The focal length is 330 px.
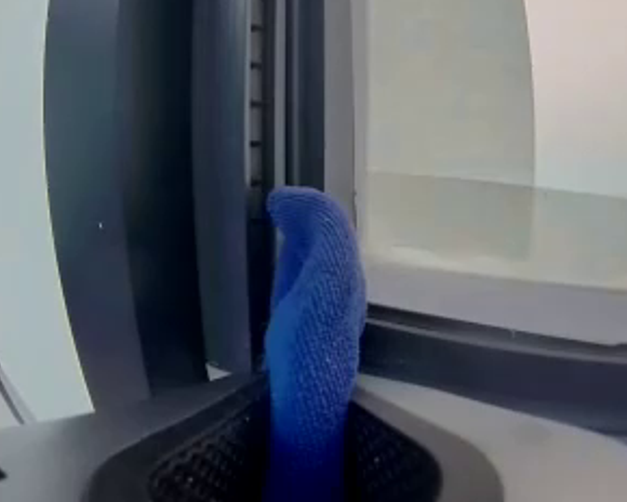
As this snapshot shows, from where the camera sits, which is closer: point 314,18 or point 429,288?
point 314,18

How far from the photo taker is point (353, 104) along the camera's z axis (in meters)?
0.150

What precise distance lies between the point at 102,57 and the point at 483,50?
0.546 feet

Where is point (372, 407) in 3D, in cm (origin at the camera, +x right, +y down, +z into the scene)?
(1.5, 4.1, 8.1)

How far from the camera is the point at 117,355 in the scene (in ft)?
0.433

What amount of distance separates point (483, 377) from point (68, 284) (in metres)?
0.193

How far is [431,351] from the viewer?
12.0 centimetres

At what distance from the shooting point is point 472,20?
5.06 inches

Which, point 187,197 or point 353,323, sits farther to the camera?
point 187,197

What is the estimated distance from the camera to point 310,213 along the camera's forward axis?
0.337 ft

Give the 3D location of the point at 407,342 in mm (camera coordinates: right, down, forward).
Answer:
(37, 36, 124)

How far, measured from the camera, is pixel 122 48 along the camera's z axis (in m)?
0.090

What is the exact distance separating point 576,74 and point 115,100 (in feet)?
0.638

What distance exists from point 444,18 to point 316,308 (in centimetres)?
15.3

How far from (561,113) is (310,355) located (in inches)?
5.98

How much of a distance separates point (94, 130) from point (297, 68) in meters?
0.083

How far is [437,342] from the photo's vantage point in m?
0.119

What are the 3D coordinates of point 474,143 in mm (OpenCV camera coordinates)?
(79, -51, 145)

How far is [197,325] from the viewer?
0.139 m

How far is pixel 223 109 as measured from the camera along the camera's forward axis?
0.106 meters

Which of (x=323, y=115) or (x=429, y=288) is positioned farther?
(x=429, y=288)
